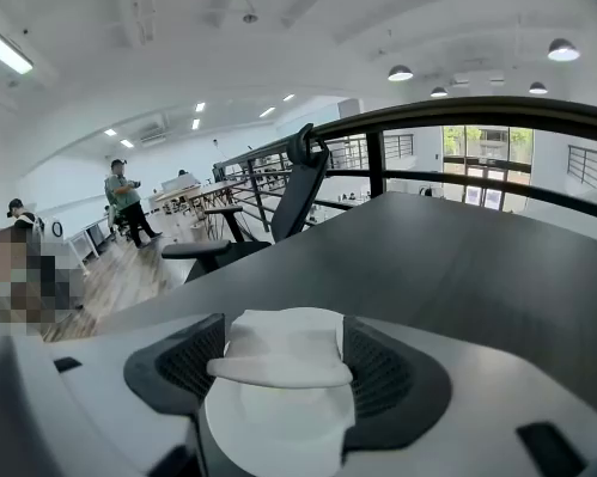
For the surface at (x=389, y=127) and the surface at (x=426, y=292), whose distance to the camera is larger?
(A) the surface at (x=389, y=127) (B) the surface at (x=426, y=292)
(A)
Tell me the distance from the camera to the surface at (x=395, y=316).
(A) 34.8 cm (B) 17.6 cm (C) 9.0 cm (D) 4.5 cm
(B)
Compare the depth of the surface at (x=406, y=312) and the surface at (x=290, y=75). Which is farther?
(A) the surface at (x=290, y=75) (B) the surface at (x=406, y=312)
(A)
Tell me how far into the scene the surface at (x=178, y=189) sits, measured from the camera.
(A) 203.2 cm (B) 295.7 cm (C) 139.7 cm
(B)
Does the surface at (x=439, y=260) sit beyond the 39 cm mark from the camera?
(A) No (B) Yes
(A)
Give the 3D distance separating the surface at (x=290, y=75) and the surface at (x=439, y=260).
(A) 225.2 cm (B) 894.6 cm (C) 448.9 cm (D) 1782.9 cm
(C)
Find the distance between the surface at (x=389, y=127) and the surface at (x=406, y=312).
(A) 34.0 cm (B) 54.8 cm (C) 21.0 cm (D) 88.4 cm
(B)
